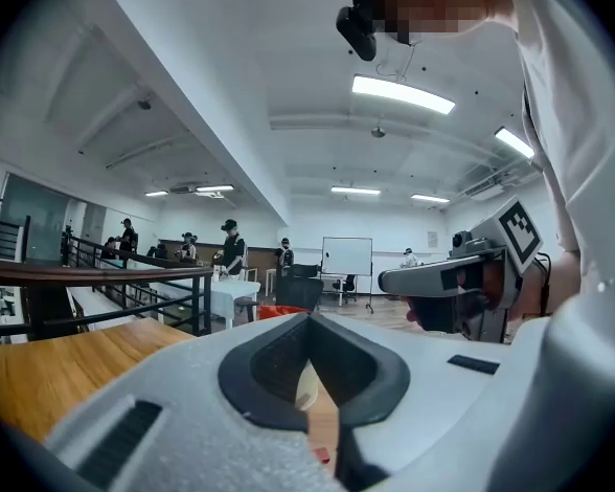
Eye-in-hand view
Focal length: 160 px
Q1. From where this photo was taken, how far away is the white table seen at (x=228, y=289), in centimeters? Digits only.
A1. 167.1

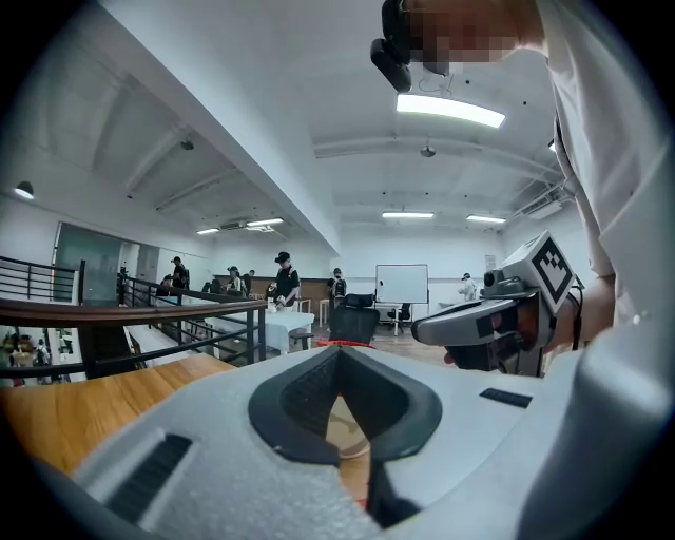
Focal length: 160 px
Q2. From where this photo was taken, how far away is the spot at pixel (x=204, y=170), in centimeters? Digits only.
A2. 251.5

